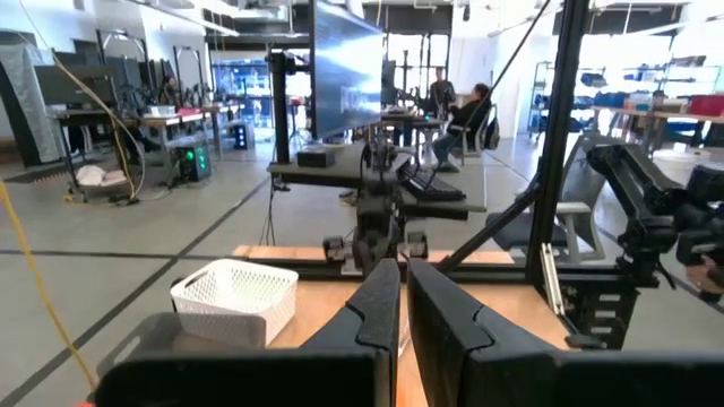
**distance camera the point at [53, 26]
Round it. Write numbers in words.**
four hundred sixty-two centimetres

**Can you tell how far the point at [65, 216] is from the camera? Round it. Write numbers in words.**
three hundred forty-six centimetres

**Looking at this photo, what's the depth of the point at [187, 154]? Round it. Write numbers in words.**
four hundred fifty centimetres

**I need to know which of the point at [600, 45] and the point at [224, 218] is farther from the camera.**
the point at [600, 45]

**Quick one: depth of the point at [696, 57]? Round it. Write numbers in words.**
four hundred twenty-five centimetres

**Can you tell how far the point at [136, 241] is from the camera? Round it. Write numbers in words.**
two hundred ninety-seven centimetres

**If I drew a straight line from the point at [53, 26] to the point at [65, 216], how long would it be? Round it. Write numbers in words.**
two hundred eighty-seven centimetres

